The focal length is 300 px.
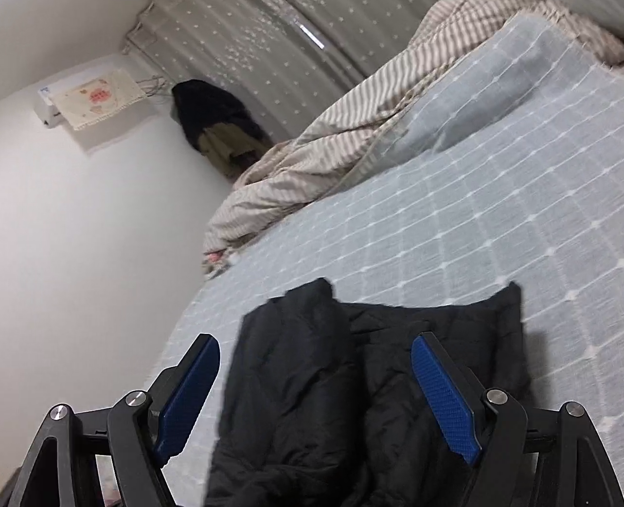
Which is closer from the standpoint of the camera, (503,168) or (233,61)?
(503,168)

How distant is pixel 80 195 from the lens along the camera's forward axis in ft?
4.29

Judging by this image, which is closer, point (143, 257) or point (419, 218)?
point (419, 218)

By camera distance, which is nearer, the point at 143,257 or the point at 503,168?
the point at 503,168

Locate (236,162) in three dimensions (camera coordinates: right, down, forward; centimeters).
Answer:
(-55.6, -67.2, 212.4)

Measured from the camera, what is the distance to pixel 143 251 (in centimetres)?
153.9

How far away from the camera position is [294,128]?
217.5 centimetres

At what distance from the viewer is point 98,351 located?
113.8 cm

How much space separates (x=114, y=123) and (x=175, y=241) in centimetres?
96.9

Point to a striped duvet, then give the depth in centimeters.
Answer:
[364,120], 75.8 centimeters

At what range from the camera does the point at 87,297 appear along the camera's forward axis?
3.902 feet

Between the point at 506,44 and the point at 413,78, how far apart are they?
0.27 meters

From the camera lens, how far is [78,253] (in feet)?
4.00

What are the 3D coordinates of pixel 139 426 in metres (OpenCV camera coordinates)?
(-0.045, 0.044, 0.060)

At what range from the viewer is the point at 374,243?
0.58 metres

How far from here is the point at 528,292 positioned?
269 millimetres

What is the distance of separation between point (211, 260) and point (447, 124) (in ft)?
3.45

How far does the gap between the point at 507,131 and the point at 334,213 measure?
50.3 cm

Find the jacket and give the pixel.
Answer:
(315, 402)
